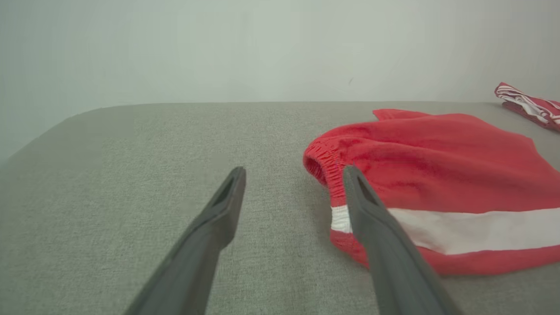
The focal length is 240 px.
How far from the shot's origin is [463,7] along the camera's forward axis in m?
0.572

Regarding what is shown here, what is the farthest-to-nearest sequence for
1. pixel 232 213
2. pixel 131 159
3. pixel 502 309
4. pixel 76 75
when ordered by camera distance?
pixel 76 75, pixel 131 159, pixel 502 309, pixel 232 213

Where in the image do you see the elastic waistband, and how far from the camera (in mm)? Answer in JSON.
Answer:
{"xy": [319, 162], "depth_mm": 195}

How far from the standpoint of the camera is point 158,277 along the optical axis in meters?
0.061

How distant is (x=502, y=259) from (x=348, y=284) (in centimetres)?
13.9

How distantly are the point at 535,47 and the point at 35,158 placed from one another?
3.786 feet

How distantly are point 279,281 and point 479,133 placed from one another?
0.240m

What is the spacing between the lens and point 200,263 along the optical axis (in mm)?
68

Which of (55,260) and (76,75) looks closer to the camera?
(55,260)

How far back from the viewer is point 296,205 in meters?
0.231

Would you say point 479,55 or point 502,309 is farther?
point 479,55

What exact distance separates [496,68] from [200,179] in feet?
2.862

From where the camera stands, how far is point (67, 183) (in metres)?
0.261

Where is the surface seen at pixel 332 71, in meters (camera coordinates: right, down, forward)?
(0.139, -0.225, 0.633)

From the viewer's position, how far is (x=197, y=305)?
0.215 ft

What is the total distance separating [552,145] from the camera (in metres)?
0.352

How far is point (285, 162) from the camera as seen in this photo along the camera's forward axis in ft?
0.931

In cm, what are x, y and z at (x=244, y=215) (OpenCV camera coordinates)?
(-3.2, 5.4, 22.2)
